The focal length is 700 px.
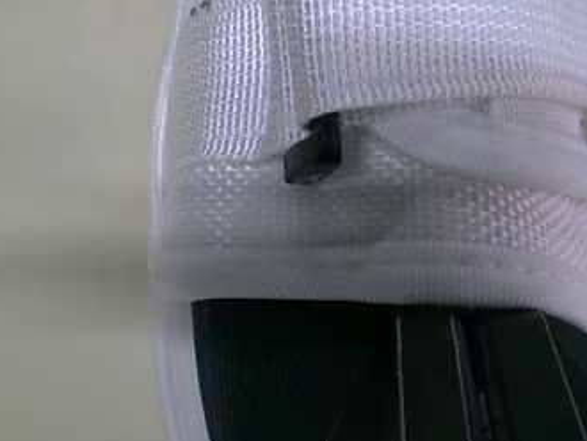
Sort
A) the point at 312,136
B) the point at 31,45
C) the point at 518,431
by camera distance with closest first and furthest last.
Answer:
the point at 518,431 → the point at 312,136 → the point at 31,45

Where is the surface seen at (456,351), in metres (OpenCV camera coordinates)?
(0.017, 0.014, 0.072)

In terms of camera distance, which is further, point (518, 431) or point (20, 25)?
point (20, 25)

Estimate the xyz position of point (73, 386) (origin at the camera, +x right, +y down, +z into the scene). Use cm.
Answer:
(-3.3, 2.5, 10.8)

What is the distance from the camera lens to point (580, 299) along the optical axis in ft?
0.269

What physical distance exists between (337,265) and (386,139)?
0.016 m

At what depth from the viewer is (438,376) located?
6.9 centimetres

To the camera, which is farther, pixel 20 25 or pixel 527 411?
pixel 20 25

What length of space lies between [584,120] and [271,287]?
4.4cm

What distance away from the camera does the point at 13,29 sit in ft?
0.418

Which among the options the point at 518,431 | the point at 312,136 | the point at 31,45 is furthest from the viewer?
the point at 31,45

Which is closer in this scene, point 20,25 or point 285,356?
point 285,356

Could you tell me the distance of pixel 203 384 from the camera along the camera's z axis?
0.102 m

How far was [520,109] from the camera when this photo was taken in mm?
78

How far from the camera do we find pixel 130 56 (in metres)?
0.130

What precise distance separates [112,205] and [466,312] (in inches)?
2.53

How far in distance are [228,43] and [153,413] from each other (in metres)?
0.055

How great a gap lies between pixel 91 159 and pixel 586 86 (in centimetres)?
8.0

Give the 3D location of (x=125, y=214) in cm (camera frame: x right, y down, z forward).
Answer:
(-2.7, -0.1, 11.8)

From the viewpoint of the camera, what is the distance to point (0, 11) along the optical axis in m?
0.128

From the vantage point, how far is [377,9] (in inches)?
3.04

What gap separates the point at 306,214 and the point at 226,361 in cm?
2.7

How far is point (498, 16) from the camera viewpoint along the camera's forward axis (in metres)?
0.078
